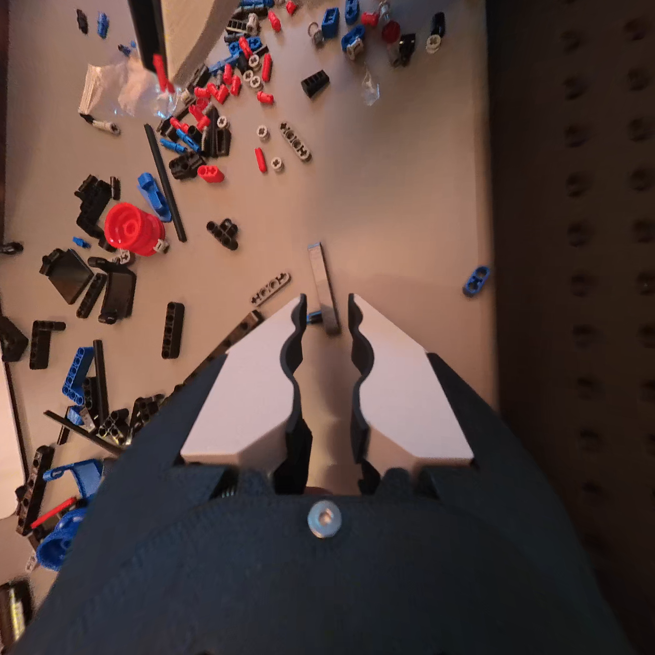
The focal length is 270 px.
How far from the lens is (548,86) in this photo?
12.5 centimetres

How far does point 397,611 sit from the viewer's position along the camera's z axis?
0.04 meters

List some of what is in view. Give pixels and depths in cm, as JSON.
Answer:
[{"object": "flat grey beam", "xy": [323, 284], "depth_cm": 16.3}, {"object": "black connector", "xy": [223, 230], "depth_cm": 17.9}, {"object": "dark perforated mat", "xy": [574, 248], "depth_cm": 12.0}, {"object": "blue pin", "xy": [314, 316], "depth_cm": 16.4}, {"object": "red wheel hub", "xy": [133, 230], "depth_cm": 19.3}, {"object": "blue connector", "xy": [476, 281], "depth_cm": 14.4}]

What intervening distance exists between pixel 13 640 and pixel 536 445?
1.268 feet

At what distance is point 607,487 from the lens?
4.46 inches

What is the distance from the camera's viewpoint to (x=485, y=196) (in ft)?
0.49

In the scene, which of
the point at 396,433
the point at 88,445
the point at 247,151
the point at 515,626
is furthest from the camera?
the point at 88,445

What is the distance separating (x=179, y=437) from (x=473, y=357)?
14.0cm

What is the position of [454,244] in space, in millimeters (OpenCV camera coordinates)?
(70, -46, 151)

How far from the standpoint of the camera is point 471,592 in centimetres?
4.1

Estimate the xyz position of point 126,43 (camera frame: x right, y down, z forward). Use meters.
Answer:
(-0.156, -0.220, 0.213)

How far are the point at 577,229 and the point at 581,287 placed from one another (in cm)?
2.5

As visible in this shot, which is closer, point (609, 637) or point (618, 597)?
point (609, 637)

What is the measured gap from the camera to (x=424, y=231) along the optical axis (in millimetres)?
155

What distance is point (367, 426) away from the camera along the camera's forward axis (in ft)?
0.23

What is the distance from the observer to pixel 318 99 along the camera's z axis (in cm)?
17.4

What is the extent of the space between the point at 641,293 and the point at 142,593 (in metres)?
0.18

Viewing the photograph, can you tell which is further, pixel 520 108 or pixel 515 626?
pixel 520 108
